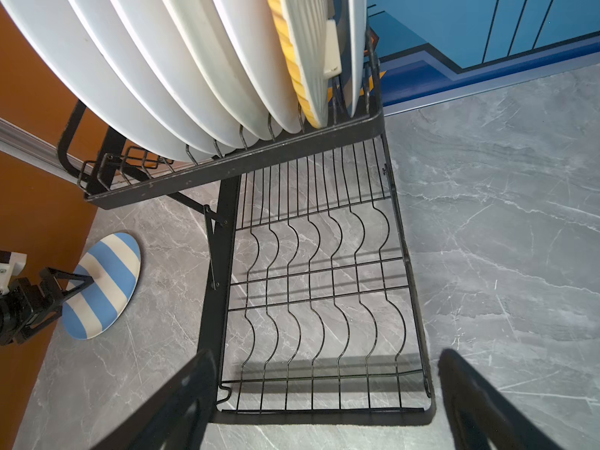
Need depth of the pale plate near (x=45, y=19) from the camera. Use millimetres. -> 122
right of the claw: the pale plate near (x=45, y=19)? -> No.
